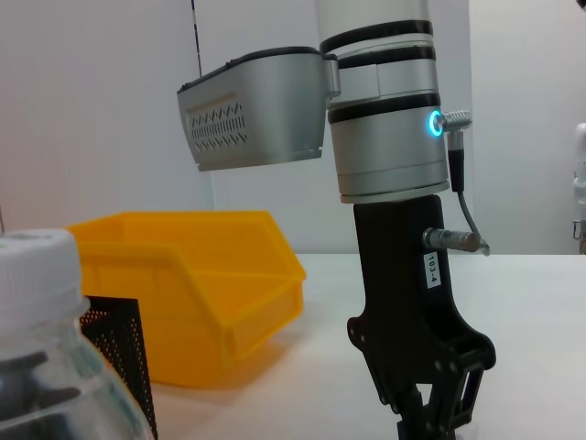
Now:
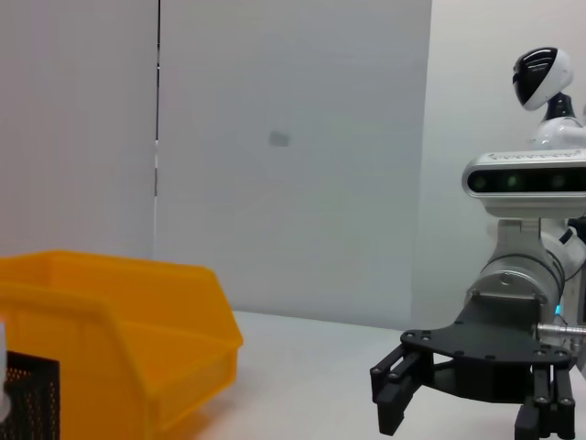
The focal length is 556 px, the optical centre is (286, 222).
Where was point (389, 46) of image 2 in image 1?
out of view
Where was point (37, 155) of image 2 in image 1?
[95, 123]
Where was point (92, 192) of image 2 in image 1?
[150, 153]
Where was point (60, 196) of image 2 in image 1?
[122, 161]
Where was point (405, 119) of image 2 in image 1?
[450, 38]
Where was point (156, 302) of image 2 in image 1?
[220, 247]
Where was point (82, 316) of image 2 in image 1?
[154, 263]
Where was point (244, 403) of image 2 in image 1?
[314, 333]
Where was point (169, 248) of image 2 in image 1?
[230, 200]
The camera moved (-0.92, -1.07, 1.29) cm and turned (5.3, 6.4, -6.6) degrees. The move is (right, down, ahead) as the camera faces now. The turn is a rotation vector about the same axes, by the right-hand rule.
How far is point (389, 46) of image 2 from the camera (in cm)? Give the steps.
Same point in image 1: out of view, so can't triangulate
Depth by eye ≈ 77.7 cm
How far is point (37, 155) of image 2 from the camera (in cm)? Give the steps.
Same point in image 1: (95, 123)
Lens distortion: small
Without the rotation = (95, 123) rotated by (-5.3, -6.4, 6.6) degrees = (36, 147)
Parallax in y = 147 - 155 = -8 px, too small to triangulate
Depth by eye ≈ 62.6 cm
